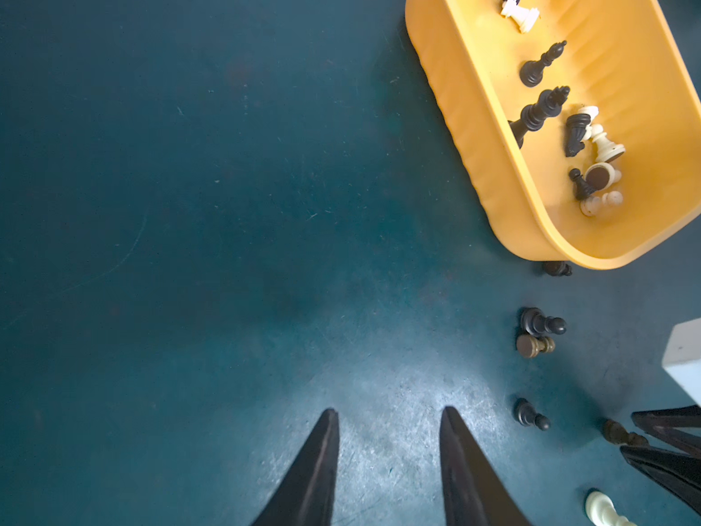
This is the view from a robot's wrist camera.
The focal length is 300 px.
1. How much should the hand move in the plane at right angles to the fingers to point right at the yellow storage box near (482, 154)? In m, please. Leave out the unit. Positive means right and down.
[0.063, -0.057]
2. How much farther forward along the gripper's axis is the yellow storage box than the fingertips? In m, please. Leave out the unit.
0.147
